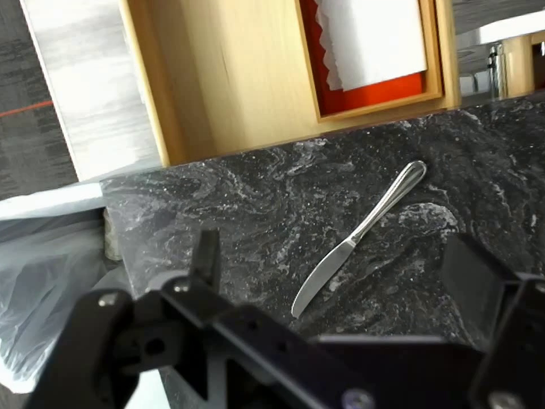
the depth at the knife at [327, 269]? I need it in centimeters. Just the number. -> 48.5
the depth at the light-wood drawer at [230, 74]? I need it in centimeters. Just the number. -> 59.1
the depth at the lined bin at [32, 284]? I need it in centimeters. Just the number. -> 86.7
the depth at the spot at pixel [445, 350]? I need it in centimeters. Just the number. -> 9.6
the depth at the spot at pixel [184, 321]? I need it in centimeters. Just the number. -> 10.5
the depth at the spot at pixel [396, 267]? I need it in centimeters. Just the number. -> 47.9
